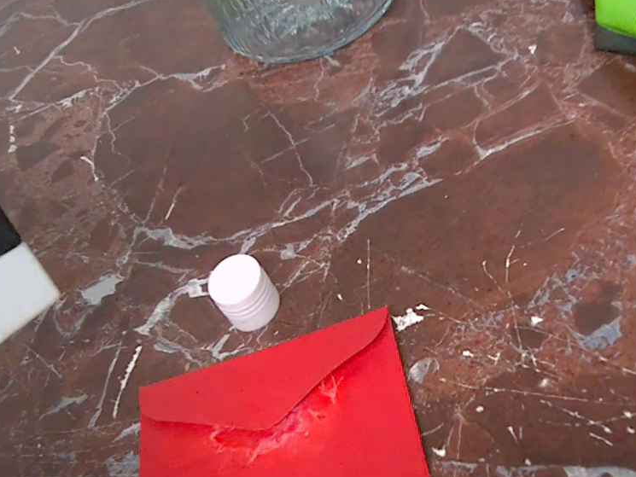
Could you estimate how far point (x=102, y=154) is from the camera? Answer in a sentence.
It's roughly 0.368 metres from the lens.
How far apart, point to point, are point (x=28, y=61) and point (x=102, y=154)? Tell me briefly.
Somewhere around 0.141 metres.
Is point (x=121, y=99) or is point (x=255, y=415) the farther one from the camera? Answer in a sentence.
Point (x=121, y=99) is the more distant one.
Estimate the distance from the camera to point (x=28, y=61). Answer in a sentence.
That's 0.460 metres.
What's the camera depth reading for point (x=634, y=251)? Tell me briefly.
About 0.221 metres from the camera.
